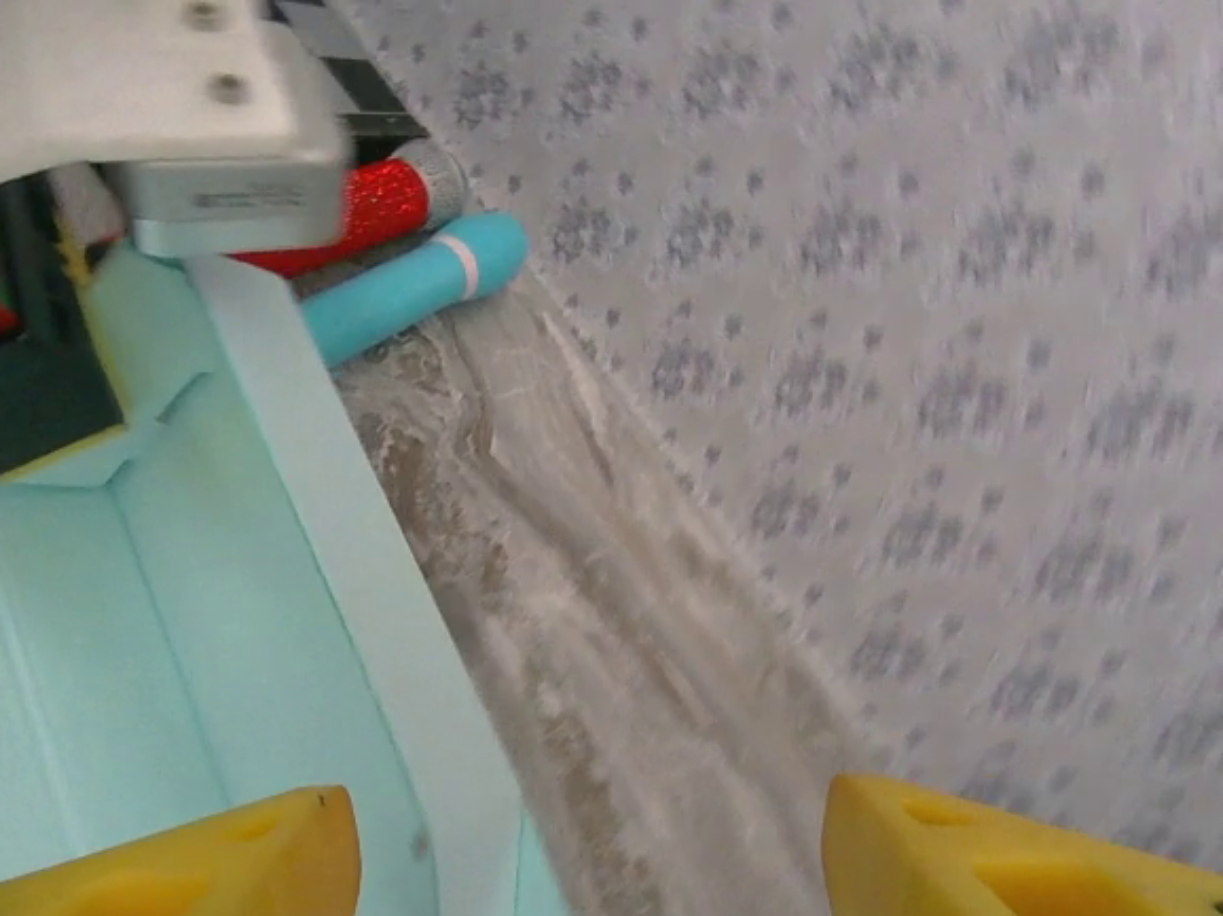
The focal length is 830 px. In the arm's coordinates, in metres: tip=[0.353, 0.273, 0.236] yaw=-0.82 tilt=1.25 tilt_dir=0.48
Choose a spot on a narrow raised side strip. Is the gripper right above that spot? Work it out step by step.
Narrow raised side strip: at (326, 551)
Spot straight below the gripper: below the image
Error right in the image ≈ -0.016 m
Error up in the image ≈ 0.074 m
Image right, in the arm's axes = (cos(yaw), sin(yaw)) = (cos(-0.82), sin(-0.82)) = (0.682, -0.731)
Image up, in the arm's axes = (-sin(yaw), cos(yaw)) = (0.731, 0.682)
Move = error right × image right + error up × image up = -0.016 × (0.682, -0.731) + 0.074 × (0.731, 0.682) = (0.043, 0.062) m
New position = tip + move = (0.353, 0.273) + (0.043, 0.062) = (0.396, 0.335) m
Length of the move = √(0.043² + 0.062²) = 0.075 m
Lined up (within 0.02 m)? 0.075 ≥ 0.02, so no
